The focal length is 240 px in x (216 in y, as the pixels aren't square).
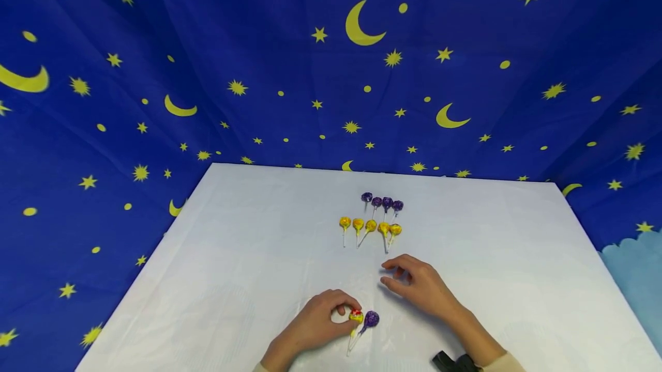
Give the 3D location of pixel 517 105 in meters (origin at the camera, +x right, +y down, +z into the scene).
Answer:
(0.376, -0.184, 0.498)

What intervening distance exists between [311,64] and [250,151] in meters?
0.342

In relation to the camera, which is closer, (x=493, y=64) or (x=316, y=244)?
(x=493, y=64)

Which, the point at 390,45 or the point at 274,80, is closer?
the point at 390,45

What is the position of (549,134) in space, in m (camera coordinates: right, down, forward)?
(0.502, -0.133, 0.568)

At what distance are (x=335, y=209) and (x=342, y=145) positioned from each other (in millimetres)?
191

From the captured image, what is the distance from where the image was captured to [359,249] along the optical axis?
22.18 inches

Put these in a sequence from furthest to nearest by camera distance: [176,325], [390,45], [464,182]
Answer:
[464,182]
[176,325]
[390,45]

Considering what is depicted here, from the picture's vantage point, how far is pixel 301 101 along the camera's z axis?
0.544 metres

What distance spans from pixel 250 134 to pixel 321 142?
0.184 metres

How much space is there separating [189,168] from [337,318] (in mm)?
579

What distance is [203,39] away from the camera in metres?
0.442

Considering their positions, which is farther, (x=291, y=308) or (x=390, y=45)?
(x=291, y=308)

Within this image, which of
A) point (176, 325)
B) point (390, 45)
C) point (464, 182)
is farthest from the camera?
point (464, 182)

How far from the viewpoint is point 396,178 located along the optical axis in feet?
2.326

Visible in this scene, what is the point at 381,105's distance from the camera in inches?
21.26

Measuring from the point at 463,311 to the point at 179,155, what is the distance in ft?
2.443

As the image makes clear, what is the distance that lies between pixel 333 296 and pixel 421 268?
0.167m

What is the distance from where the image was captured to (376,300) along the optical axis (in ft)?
1.595

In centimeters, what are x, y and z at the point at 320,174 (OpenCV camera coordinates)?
(-3.7, -3.8, 73.6)

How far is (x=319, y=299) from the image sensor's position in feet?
1.431

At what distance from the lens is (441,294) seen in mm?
411

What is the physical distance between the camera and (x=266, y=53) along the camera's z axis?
45.9 cm
